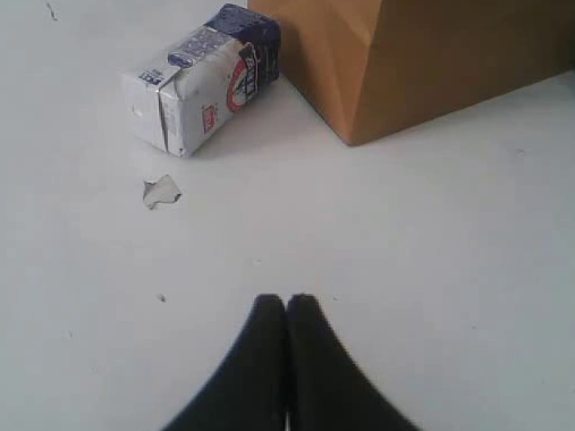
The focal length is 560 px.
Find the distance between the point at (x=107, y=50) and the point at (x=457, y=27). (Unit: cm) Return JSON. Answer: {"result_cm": 24.2}
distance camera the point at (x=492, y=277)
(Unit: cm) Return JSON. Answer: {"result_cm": 28.9}
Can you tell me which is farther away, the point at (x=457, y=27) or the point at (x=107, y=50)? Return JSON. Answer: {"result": "point at (x=107, y=50)"}
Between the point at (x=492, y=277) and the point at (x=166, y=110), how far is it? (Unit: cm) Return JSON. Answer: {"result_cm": 19.1}
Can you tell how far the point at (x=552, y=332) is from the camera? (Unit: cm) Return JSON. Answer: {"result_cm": 26.9}
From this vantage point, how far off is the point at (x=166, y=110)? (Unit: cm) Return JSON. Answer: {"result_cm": 29.8}
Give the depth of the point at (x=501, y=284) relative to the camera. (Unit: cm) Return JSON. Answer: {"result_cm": 28.7}
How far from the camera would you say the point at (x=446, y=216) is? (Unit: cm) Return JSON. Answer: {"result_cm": 31.5}
